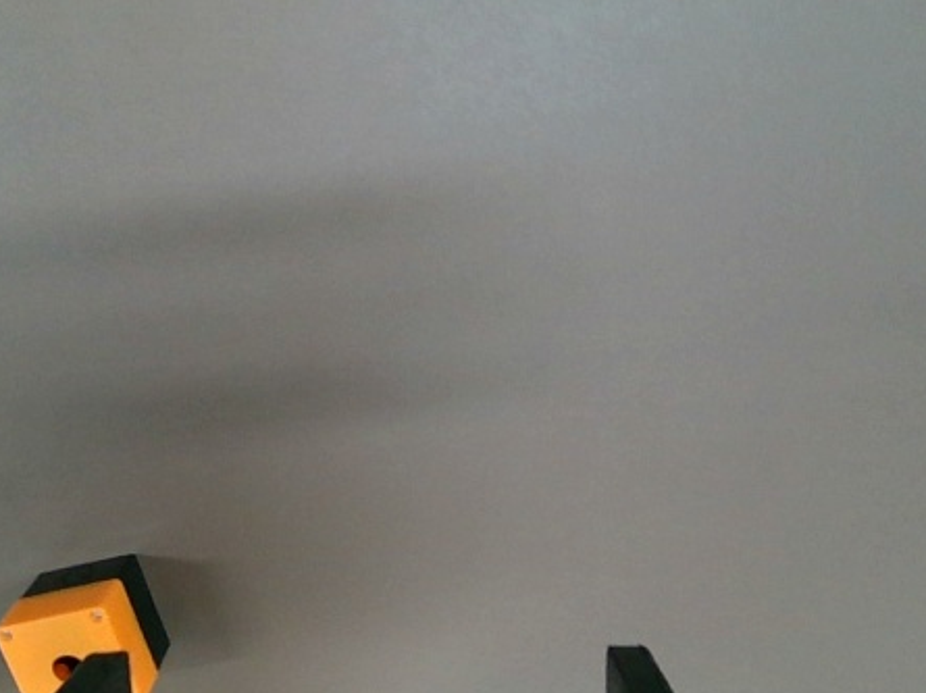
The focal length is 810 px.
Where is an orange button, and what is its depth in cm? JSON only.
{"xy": [55, 629], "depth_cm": 49.4}
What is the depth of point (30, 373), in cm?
50.8
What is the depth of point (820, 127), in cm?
46.9
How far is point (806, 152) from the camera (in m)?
0.473
